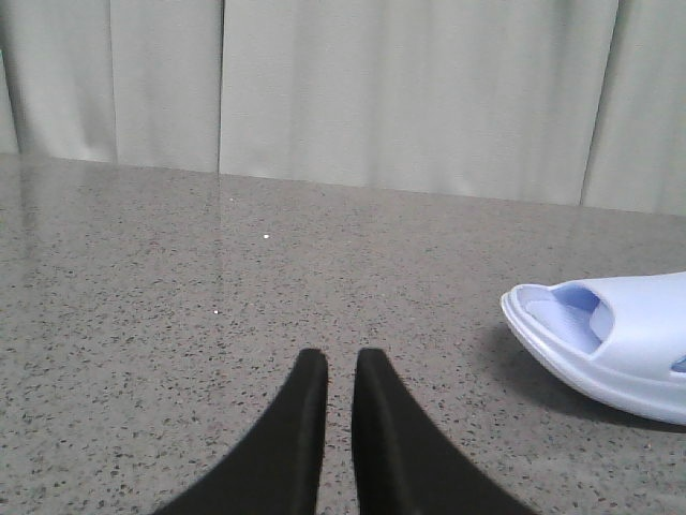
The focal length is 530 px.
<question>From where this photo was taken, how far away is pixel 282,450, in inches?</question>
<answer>2.9in</answer>
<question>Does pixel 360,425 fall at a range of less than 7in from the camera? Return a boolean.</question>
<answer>True</answer>
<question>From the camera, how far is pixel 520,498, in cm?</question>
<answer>21.6cm</answer>
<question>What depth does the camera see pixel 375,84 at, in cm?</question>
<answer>60.4cm</answer>
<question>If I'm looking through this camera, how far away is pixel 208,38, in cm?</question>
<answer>58.3cm</answer>
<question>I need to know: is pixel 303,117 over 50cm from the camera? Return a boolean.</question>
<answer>True</answer>
